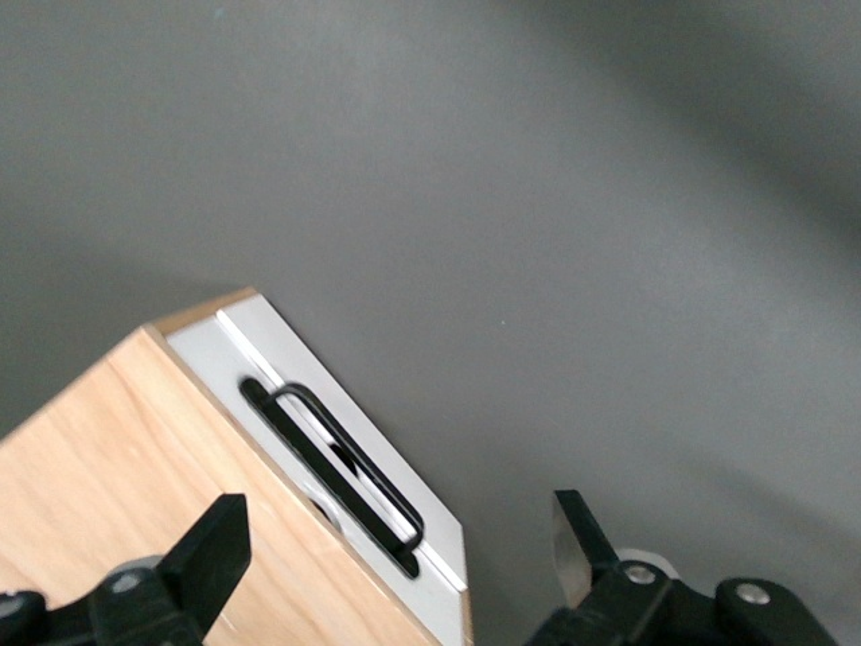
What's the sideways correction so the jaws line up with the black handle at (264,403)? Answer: Left: 0.113 m
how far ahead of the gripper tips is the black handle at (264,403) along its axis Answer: Approx. 0.213 m
